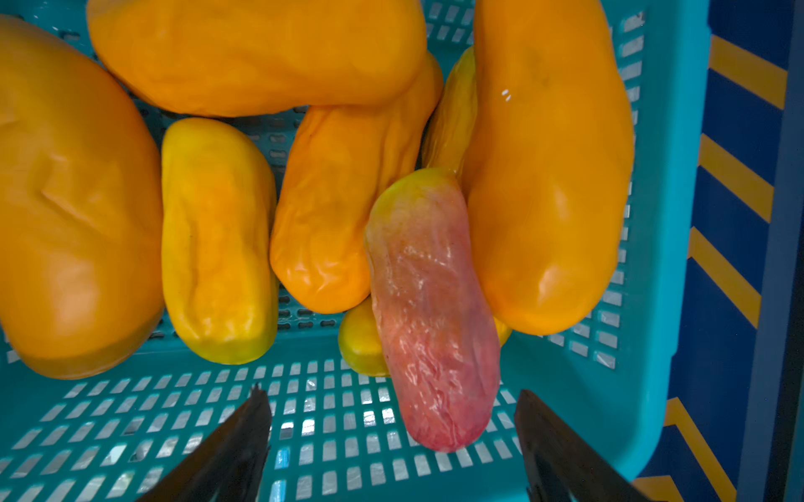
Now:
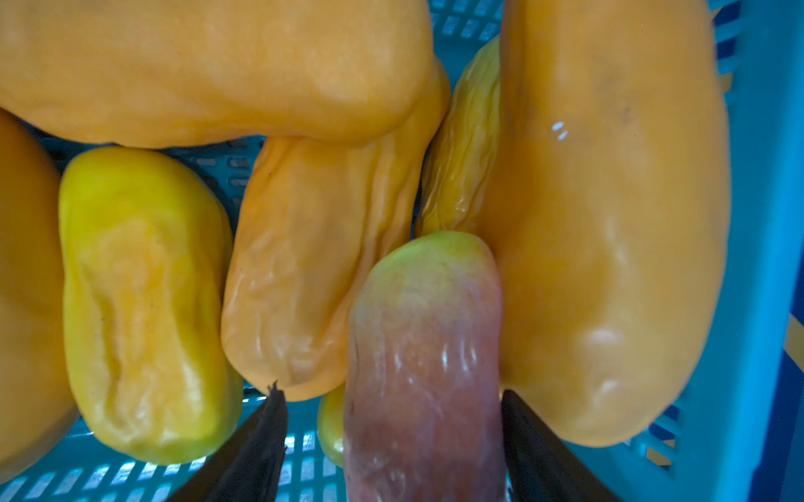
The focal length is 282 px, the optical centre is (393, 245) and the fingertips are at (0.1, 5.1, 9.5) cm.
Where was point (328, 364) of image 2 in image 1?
[353, 275]
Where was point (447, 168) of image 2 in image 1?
[441, 139]
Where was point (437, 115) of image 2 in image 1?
[432, 98]
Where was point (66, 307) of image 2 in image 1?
[165, 226]
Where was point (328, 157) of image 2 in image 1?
[353, 123]
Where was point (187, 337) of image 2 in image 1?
[248, 255]
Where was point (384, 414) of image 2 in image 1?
[395, 291]
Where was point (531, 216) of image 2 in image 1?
[492, 157]
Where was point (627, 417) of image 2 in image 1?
[565, 298]
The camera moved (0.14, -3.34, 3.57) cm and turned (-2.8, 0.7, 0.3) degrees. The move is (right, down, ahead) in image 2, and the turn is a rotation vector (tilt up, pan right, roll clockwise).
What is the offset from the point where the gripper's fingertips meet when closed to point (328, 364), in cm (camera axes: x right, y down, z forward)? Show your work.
In image 1: (353, 275)
Lens distortion: small
Without the rotation = (353, 275) rotated by (2.8, -0.7, -0.3) degrees = (350, 261)
Shift in y = 261 - 364 = -103 px
Pixels from centre = 261 - 245 = 16 px
Depth = (focal length * move down - pixels from centre * move ahead) / shift = (282 * (-3.34) - 16 * 3.57) / (-103) = (-941.88 - 57.12) / (-103) = -999 / (-103) = 9.7 cm
Right of the camera: about -2.2 cm
Down from the camera: about 3.8 cm
Offset = (right, down, depth) - fingertips = (-2.2, 3.8, 9.7) - (0.1, 5.1, 9.5) = (-2.3, -1.3, 0.2) cm
Between the fingers? maybe
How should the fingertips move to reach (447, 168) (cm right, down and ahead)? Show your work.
In image 1: (441, 139)
Lens distortion: small, but non-square pixels can throw off triangulation
Depth: about 12.3 cm
Right of the camera: about 2.3 cm
Down from the camera: about -3.1 cm
Offset = (right, down, depth) - fingertips = (2.3, -3.1, 12.3) - (0.1, 5.1, 9.5) = (2.2, -8.2, 2.8) cm
Between the fingers? no
